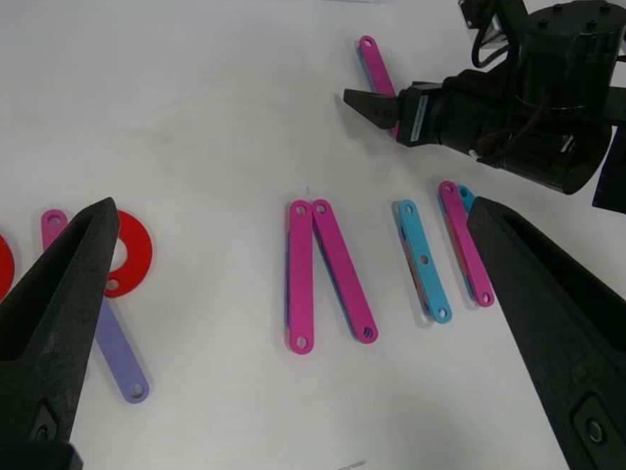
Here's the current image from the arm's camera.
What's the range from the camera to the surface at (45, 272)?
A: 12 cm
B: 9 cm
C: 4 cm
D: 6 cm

B

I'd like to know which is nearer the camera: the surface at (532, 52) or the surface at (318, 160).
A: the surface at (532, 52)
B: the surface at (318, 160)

A

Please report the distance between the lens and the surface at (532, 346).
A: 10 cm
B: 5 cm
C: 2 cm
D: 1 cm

A

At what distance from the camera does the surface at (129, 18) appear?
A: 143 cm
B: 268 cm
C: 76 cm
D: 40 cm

D

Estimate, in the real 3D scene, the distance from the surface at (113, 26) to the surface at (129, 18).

2 cm

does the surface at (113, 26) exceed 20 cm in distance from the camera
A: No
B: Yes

B

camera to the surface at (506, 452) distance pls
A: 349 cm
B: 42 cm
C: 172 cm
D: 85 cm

B

